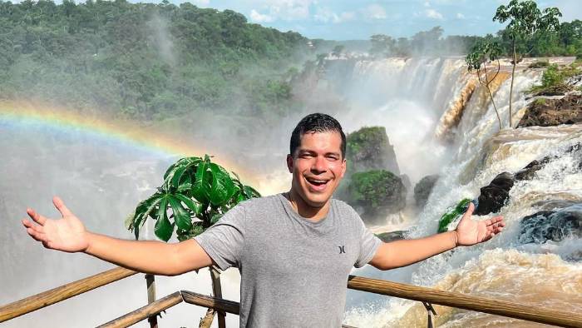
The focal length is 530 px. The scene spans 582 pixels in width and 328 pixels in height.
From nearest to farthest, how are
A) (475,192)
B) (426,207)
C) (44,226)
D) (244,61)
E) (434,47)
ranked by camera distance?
(44,226)
(475,192)
(426,207)
(434,47)
(244,61)

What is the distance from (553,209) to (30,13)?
56087 millimetres

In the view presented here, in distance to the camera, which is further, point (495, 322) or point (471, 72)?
point (471, 72)

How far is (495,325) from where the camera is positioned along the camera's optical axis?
4.51 m

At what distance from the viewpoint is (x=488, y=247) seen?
7.41 meters

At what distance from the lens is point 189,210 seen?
2627mm

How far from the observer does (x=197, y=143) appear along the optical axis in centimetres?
3675

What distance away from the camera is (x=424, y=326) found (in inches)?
212

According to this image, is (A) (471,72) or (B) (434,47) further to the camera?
(B) (434,47)

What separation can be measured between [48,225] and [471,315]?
4.31 m

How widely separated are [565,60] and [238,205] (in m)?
20.7

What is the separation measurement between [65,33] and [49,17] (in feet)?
23.2

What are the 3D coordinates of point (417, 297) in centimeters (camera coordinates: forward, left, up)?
(201, -49, -51)

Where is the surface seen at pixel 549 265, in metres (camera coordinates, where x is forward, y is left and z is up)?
(5.85, -2.87, -1.13)

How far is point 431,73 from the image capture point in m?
22.8

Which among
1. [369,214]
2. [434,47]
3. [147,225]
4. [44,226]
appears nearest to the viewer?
[44,226]

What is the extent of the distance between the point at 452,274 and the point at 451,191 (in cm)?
614

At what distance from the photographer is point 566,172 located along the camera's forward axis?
8852mm

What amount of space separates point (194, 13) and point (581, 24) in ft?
152

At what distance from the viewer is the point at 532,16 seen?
13961 mm

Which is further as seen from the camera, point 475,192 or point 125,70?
point 125,70

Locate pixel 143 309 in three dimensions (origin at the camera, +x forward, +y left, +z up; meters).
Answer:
(2.33, 0.65, -0.64)

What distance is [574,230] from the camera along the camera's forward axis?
6.60m
